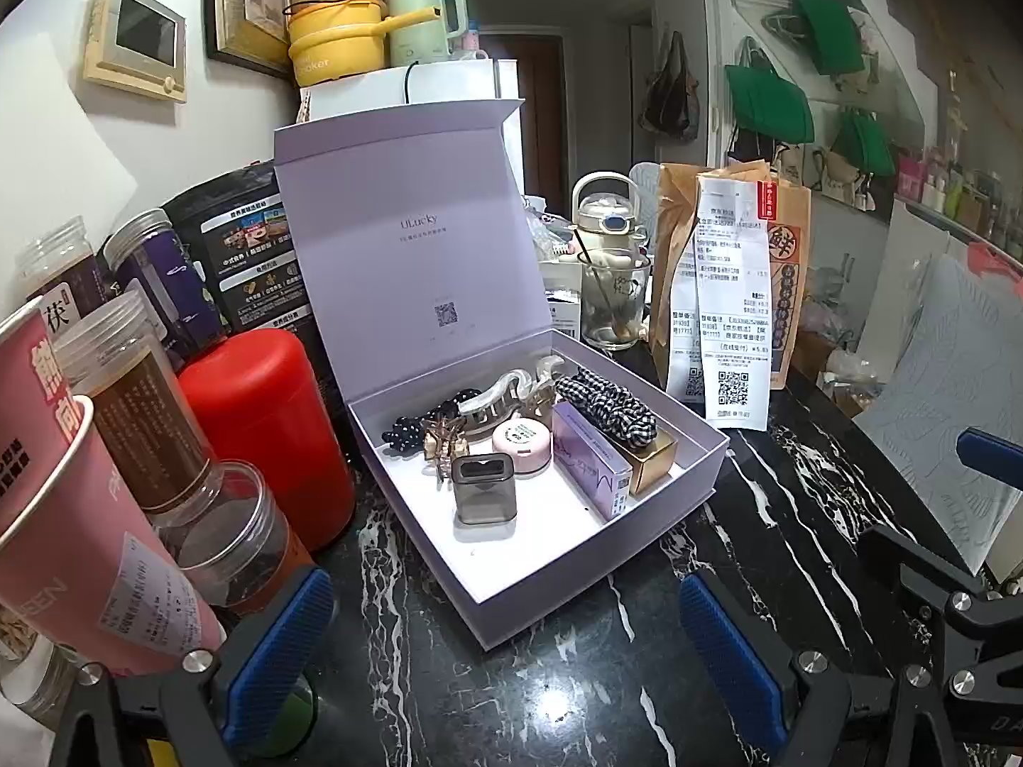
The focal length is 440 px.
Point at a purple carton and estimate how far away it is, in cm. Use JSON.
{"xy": [583, 453], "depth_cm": 31.6}
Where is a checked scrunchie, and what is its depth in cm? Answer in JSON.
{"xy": [608, 404], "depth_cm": 32.0}
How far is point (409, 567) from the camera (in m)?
0.301
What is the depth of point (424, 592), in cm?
28.6
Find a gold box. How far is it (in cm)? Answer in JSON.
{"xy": [654, 459], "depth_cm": 31.7}
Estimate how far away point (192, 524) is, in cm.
18.7
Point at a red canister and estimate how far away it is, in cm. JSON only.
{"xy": [253, 395], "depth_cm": 22.5}
